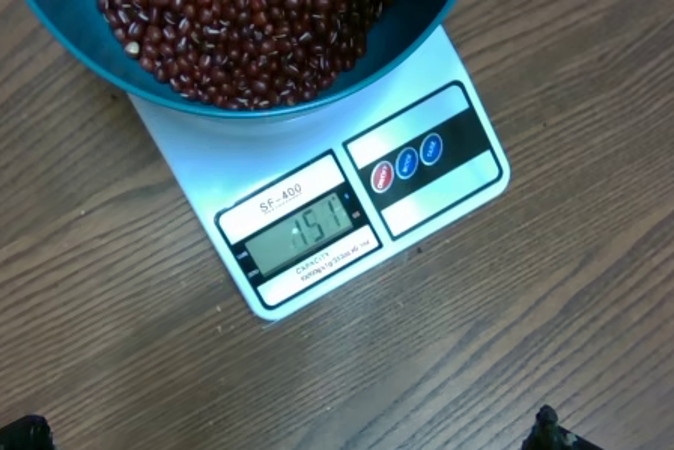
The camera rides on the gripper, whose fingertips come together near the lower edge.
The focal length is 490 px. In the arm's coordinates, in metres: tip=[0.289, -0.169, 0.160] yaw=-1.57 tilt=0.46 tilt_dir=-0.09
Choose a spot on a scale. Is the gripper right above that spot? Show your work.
Scale: at (333, 197)
Going straight down, the gripper lands at: (281, 338)
Gap right in the picture ~ 0.025 m
Gap up in the picture ~ 0.072 m
Picture right, in the arm's axes = (cos(yaw), sin(yaw)) = (cos(-1.57), sin(-1.57)) = (0.001, -1.000)
Picture up, in the arm's axes = (-sin(yaw), cos(yaw)) = (1.000, 0.001)
Move = gap right * picture right + gap up * picture up = 0.025 * (0.001, -1.000) + 0.072 * (1.000, 0.001) = (0.072, -0.025) m
New position = tip + move = (0.289, -0.169) + (0.072, -0.025) = (0.361, -0.194) m
Distance to move = sqrt(0.072**2 + (-0.025)**2) = 0.076 m
Lined up (within 0.02 m)? 0.076 >= 0.02, so no
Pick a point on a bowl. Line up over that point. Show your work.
Bowl: at (251, 53)
Going straight down, the gripper lands at: (281, 338)
Gap right in the picture ~ -0.014 m
Gap up in the picture ~ 0.126 m
Picture right, in the arm's axes = (cos(yaw), sin(yaw)) = (cos(-1.57), sin(-1.57)) = (0.001, -1.000)
Picture up, in the arm's axes = (-sin(yaw), cos(yaw)) = (1.000, 0.001)
Move = gap right * picture right + gap up * picture up = -0.014 * (0.001, -1.000) + 0.126 * (1.000, 0.001) = (0.126, 0.014) m
New position = tip + move = (0.289, -0.169) + (0.126, 0.014) = (0.415, -0.155) m
Distance to move = sqrt(0.126**2 + 0.014**2) = 0.127 m
Lined up before the move (within 0.02 m)? 0.127 >= 0.02, so no
